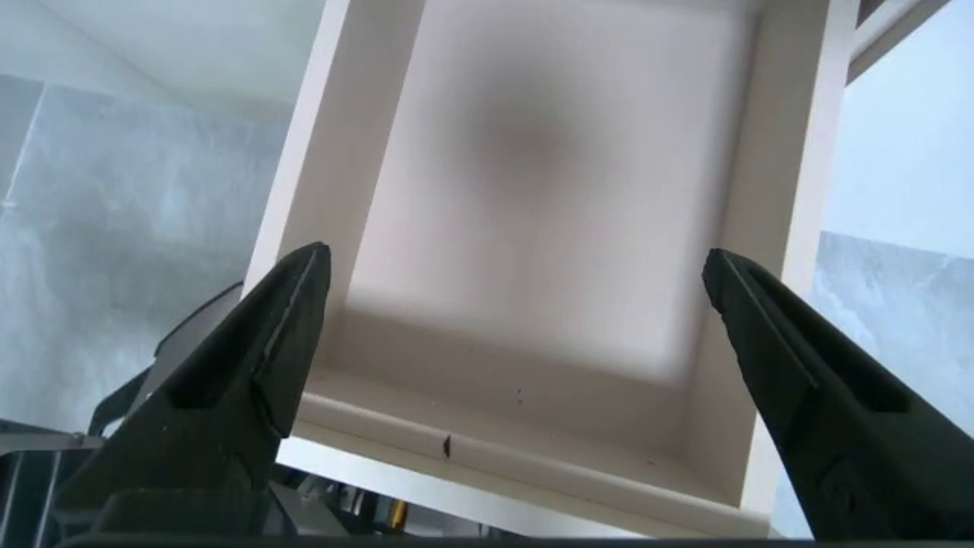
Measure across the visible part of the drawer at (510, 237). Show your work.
True size ≈ 34.6 cm
Edges: (270, 197), (808, 287)
Size in pixels = √((808 - 270)² + (287 - 197)²) = 545 px
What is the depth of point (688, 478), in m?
0.337
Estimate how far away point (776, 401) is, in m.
0.093
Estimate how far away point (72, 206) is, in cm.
93.1
